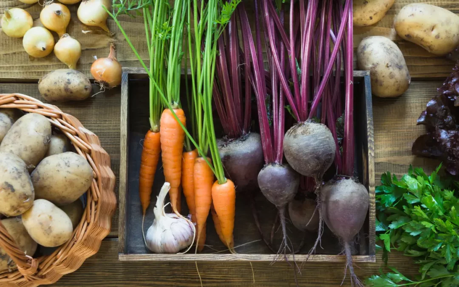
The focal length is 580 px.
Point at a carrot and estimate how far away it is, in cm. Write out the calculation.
Position in the image: (172, 152)
Endpoints: (168, 109), (176, 212)
Size in pixels = sqrt((176 - 168)^2 + (212 - 109)^2) = 103 px
Physical size: about 16.0 cm
Depth = focal length * physical size / size in pixels = 580 * 16.0 / 103 = 90.1 cm
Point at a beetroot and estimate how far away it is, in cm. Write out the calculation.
Position in the image: (344, 212)
Endpoints: (341, 177), (353, 285)
Size in pixels = sqrt((353 - 341)^2 + (285 - 177)^2) = 109 px
Physical size: about 15.6 cm
Depth = focal length * physical size / size in pixels = 580 * 15.6 / 109 = 83.0 cm
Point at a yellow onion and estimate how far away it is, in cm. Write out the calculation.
Position in the image: (107, 70)
Endpoints: (105, 87), (112, 43)
Size in pixels = sqrt((112 - 105)^2 + (87 - 43)^2) = 45 px
Physical size: about 7.3 cm
Depth = focal length * physical size / size in pixels = 580 * 7.3 / 45 = 94.1 cm
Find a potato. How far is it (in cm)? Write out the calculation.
Position in the image: (62, 178)
Endpoints: (33, 187), (92, 168)
Size in pixels = sqrt((92 - 33)^2 + (187 - 168)^2) = 62 px
Physical size: about 8.4 cm
Depth = focal length * physical size / size in pixels = 580 * 8.4 / 62 = 78.6 cm
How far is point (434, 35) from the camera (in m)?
0.938
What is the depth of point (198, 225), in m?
0.907
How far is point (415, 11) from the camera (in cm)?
94.1
